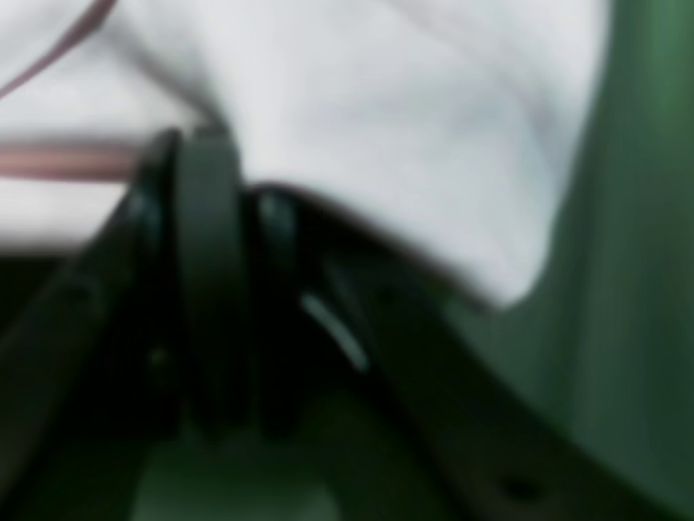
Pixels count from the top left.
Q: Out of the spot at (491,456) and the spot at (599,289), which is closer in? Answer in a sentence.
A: In the comparison between the spot at (491,456) and the spot at (599,289), the closer to the camera is the spot at (491,456).
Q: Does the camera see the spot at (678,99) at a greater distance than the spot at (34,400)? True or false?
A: true
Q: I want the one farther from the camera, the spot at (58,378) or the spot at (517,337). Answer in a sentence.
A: Between the spot at (517,337) and the spot at (58,378), the one that lies farther from the camera is the spot at (517,337).
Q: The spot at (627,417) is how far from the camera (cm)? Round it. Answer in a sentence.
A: The distance between the lens and the spot at (627,417) is 17 centimeters.
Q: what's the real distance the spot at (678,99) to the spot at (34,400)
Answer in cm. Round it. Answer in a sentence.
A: From the spot at (678,99) to the spot at (34,400) it is 17 centimeters.
